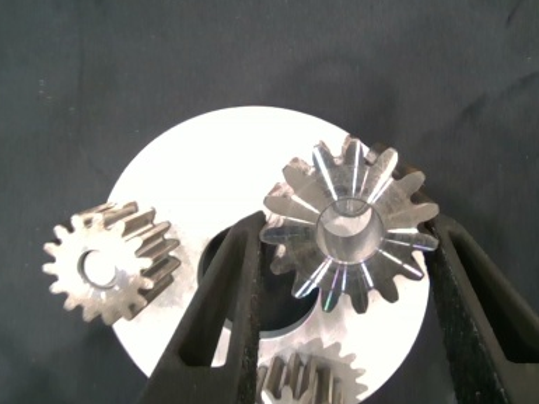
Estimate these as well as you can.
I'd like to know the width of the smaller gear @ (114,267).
4.2 cm
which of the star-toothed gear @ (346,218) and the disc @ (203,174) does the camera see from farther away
the disc
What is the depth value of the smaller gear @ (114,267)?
16.1 cm
